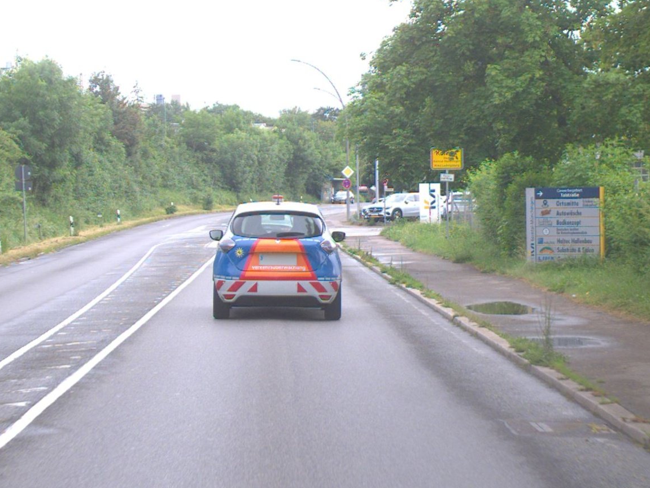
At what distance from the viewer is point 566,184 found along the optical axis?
138ft

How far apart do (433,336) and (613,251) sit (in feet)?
45.6

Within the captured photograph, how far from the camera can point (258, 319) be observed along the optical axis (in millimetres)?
24697

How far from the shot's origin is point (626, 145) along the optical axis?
1517 inches

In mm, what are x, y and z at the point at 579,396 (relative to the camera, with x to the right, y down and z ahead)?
(2050, 1213, 15583)

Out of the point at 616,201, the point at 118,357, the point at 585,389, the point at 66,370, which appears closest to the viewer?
the point at 585,389

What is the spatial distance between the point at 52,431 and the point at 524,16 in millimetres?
29633

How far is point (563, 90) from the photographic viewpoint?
4354 centimetres

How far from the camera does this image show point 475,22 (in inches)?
1628

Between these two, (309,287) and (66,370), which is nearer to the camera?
(66,370)

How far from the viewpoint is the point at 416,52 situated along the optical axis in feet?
143

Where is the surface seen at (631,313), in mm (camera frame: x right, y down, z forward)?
(3928, 885, 24864)

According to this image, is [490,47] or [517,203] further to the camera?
[517,203]

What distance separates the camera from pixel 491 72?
44.9 m

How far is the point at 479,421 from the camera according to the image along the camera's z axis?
1365 centimetres

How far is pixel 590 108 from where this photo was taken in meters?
40.9

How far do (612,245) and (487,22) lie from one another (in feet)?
28.2

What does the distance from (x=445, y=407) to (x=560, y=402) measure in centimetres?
93

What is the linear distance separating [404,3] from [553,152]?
484 cm

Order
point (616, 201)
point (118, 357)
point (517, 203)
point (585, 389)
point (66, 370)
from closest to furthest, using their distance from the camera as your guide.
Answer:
point (585, 389) < point (66, 370) < point (118, 357) < point (616, 201) < point (517, 203)

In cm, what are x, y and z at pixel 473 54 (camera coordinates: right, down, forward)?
(335, -424, 4368)

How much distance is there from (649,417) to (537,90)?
1097 inches

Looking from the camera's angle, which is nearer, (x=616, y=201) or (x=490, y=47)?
(x=616, y=201)
